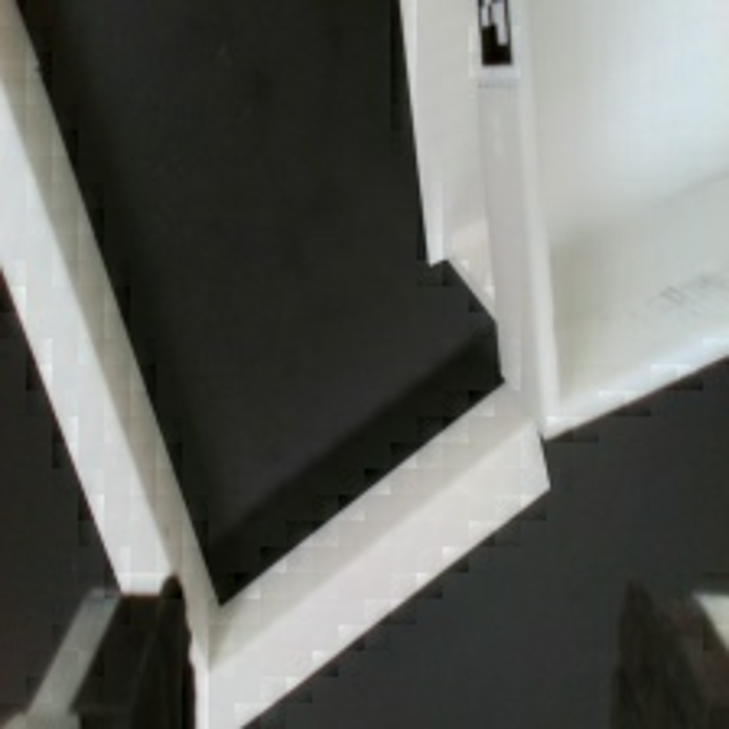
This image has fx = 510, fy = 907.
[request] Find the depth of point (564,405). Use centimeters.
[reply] I'd estimate 11.8 cm.
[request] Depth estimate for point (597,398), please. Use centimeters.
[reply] It's 11.8 cm away.
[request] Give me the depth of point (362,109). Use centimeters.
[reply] About 21.7 cm.
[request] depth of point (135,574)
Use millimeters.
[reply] About 209 mm from the camera.
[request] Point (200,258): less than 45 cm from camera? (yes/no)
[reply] yes
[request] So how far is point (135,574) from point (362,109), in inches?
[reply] Best guess: 5.6 in.
